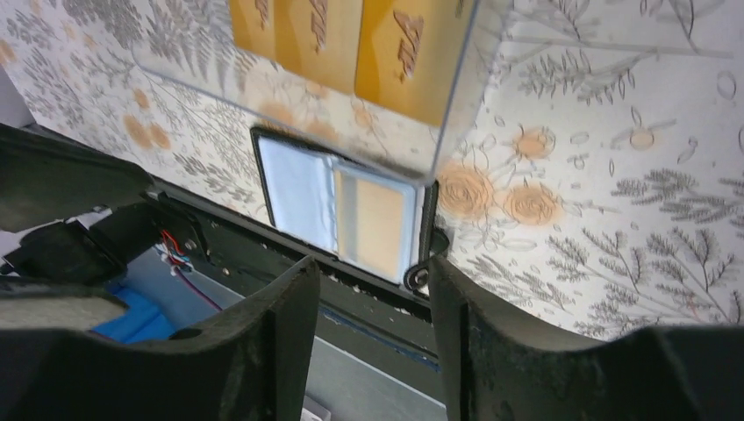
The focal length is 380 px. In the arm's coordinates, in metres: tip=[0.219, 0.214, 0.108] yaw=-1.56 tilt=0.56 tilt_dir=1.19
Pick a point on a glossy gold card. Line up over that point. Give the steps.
Glossy gold card: pixel (414, 30)
Spot straight below the gripper: (465, 148)
Gap right in the image ~ -0.029 m
Gap up in the image ~ 0.064 m
Image right, in the arm's axes = (cos(yaw), sin(yaw)) = (cos(-1.56), sin(-1.56)) = (0.011, -1.000)
Image up, in the arm's axes = (-sin(yaw), cos(yaw)) = (1.000, 0.011)
Move = gap right * image right + gap up * image up = -0.029 * (0.011, -1.000) + 0.064 * (1.000, 0.011) = (0.064, 0.030) m
Goal = tip + move = (0.219, 0.214) + (0.064, 0.030) = (0.283, 0.244) m
Distance to move = sqrt(0.064**2 + 0.030**2) = 0.071 m
Lined up before moving (within 0.02 m)? 0.071 >= 0.02, so no
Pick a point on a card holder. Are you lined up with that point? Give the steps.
Card holder: pixel (342, 206)
Spot straight below the gripper: (465, 148)
Gap right in the image ~ -0.084 m
Gap up in the image ~ -0.066 m
Image right, in the arm's axes = (cos(yaw), sin(yaw)) = (cos(-1.56), sin(-1.56)) = (0.011, -1.000)
Image up, in the arm's axes = (-sin(yaw), cos(yaw)) = (1.000, 0.011)
Move = gap right * image right + gap up * image up = -0.084 * (0.011, -1.000) + (-0.066) * (1.000, 0.011) = (-0.067, 0.083) m
Goal = tip + move = (0.219, 0.214) + (-0.067, 0.083) = (0.152, 0.297) m
Distance to move = sqrt((-0.067)**2 + 0.083**2) = 0.107 m
Lined up (within 0.02 m)? 0.107 >= 0.02, so no
